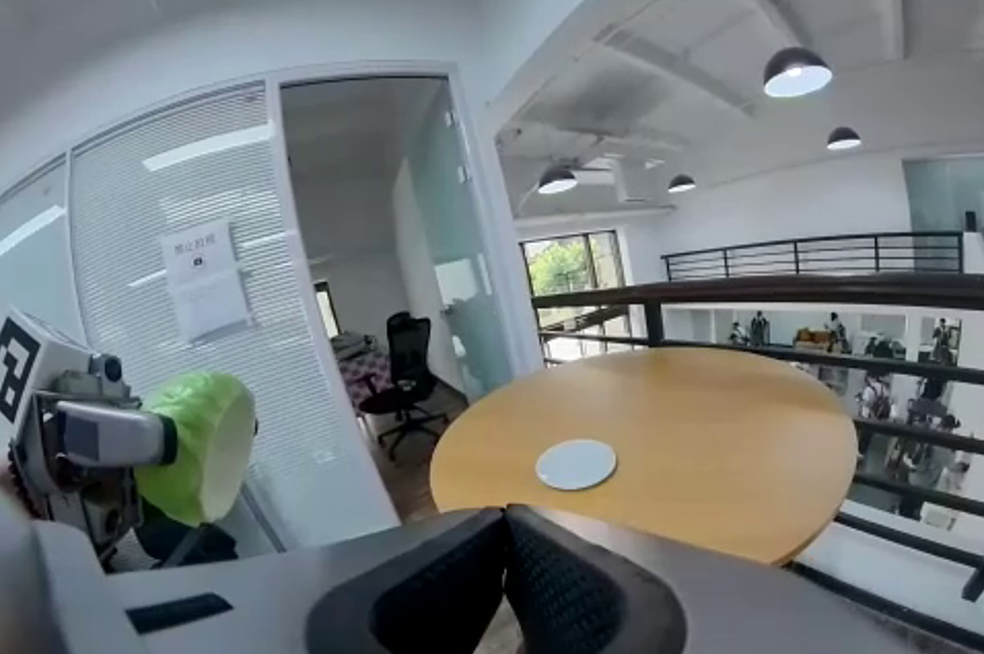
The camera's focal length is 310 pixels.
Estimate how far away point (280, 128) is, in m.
1.029
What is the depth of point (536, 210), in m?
5.038
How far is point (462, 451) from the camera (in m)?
0.737
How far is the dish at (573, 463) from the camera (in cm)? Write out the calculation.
Real size: about 15.5 cm
Edges: (536, 464), (616, 464)
Size in pixels = 616 - 536 = 80 px
Depth = focal length * real size / size in pixels = 310 * 15.5 / 80 = 60.1 cm
